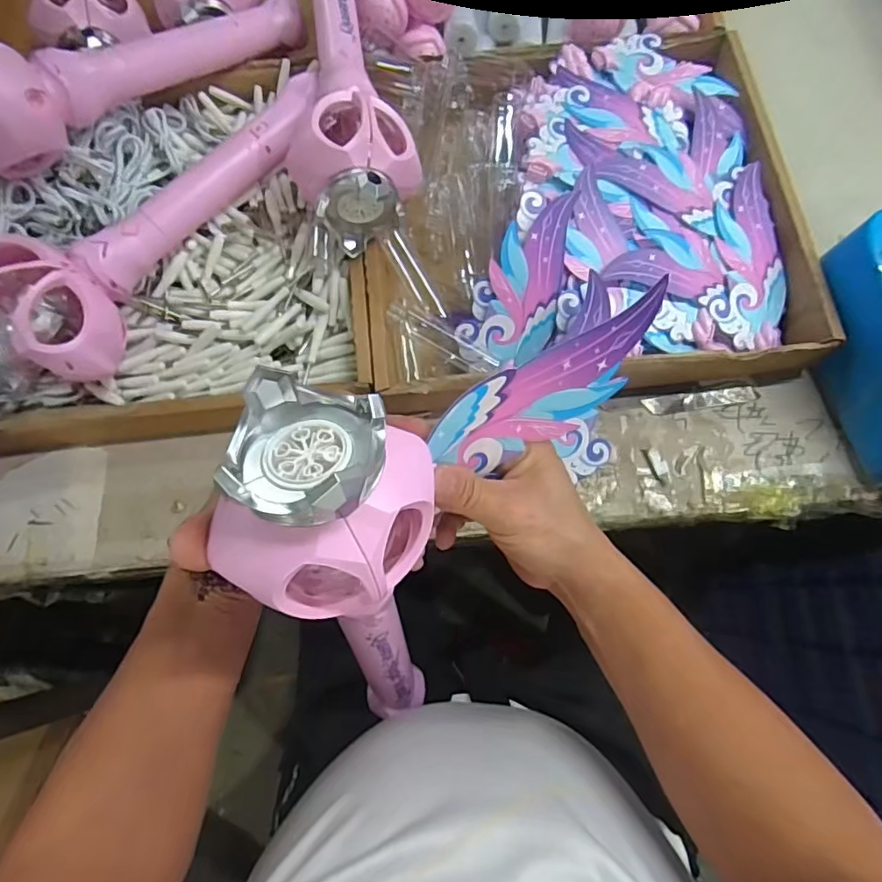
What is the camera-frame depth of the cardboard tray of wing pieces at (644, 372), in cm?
49.1
